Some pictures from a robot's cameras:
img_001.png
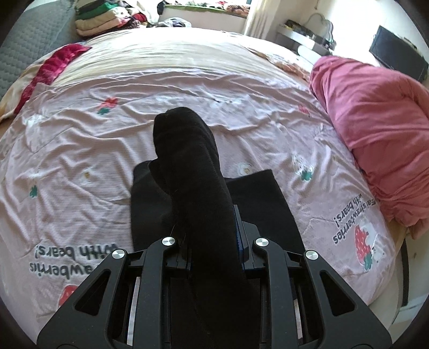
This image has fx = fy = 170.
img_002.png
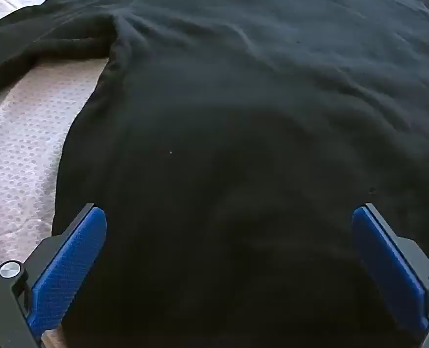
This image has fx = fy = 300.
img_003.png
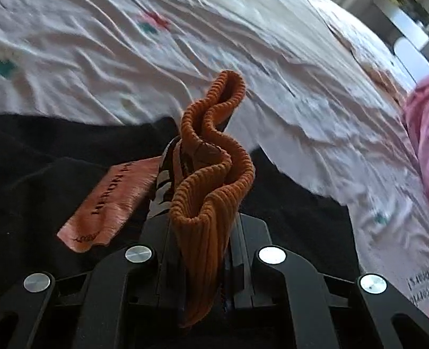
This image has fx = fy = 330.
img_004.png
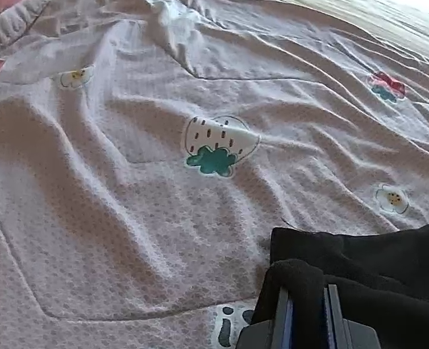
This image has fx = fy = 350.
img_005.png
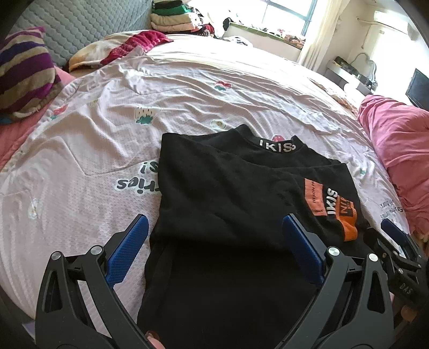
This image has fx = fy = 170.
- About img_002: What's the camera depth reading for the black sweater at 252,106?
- The estimated depth of the black sweater at 252,106 from the camera is 184 mm.
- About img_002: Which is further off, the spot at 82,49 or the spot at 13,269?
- Seen from the camera, of the spot at 82,49 and the spot at 13,269 the further one is the spot at 82,49.
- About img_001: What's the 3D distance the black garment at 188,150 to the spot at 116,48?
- The real-world distance between the black garment at 188,150 and the spot at 116,48 is approximately 953 mm.
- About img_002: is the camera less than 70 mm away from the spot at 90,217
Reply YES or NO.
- NO
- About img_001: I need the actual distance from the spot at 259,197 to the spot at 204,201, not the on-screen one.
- The spot at 259,197 and the spot at 204,201 are 179 mm apart.
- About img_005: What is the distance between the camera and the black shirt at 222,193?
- From where the picture was taken, the black shirt at 222,193 is about 193 mm away.
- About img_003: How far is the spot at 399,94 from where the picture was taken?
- The spot at 399,94 lies at roughly 1021 mm from the camera.
